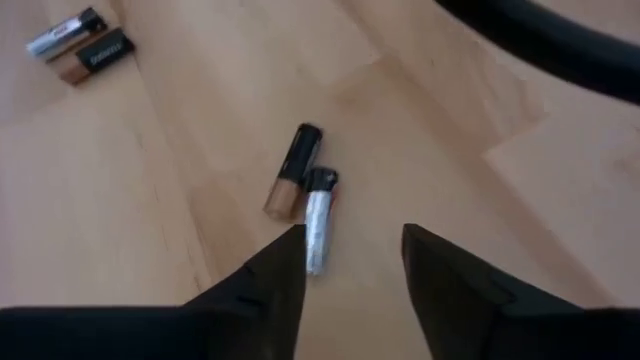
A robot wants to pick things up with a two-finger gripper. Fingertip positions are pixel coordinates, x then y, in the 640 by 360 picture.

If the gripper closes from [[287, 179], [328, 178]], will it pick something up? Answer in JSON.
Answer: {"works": false, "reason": "too_narrow"}

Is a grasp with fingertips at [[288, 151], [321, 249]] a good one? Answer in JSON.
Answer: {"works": false, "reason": "finger_hits_object"}

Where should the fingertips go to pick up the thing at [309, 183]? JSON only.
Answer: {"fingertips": [[251, 190], [359, 204]]}

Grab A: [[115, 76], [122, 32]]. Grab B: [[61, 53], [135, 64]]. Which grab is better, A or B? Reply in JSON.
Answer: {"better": "A", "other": "blocked"}

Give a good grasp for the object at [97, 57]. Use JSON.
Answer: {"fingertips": [[56, 90], [134, 30]]}

